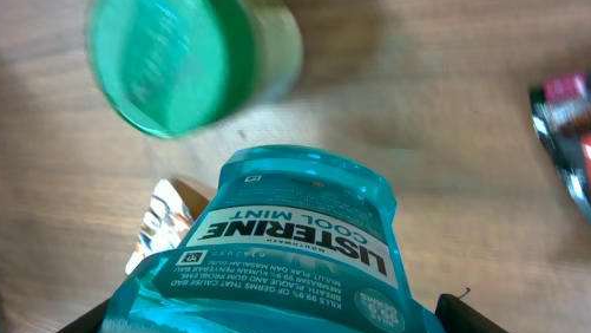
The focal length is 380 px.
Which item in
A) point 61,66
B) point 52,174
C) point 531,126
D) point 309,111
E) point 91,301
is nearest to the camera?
point 531,126

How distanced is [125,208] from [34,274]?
0.550 ft

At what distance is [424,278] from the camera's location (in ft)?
0.74

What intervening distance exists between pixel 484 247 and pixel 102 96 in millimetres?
267

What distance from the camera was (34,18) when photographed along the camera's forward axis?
10.67 inches

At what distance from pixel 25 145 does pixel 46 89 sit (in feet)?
0.21

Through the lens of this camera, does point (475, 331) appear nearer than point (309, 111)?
Yes

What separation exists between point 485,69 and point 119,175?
0.25 metres

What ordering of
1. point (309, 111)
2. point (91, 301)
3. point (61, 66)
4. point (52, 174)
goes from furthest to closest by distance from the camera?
point (91, 301) → point (52, 174) → point (61, 66) → point (309, 111)

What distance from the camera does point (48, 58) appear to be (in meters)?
0.28

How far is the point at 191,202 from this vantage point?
27.1 cm

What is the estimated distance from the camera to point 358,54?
20.1 cm

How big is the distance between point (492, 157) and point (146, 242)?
0.782ft

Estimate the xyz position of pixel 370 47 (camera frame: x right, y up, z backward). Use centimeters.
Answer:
(3.9, 6.1, -19.8)

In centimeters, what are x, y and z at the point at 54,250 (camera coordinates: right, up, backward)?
(-22.6, -7.9, -35.0)

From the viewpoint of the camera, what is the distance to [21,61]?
0.29m

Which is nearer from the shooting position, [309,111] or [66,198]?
[309,111]

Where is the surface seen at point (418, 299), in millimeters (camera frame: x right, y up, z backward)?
(75, -81, -233)

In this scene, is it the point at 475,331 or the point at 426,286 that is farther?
the point at 426,286

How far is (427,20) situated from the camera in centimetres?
18.5

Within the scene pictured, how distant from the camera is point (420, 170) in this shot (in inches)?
8.19

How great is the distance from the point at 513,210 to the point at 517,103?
55 millimetres

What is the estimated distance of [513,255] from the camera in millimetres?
204
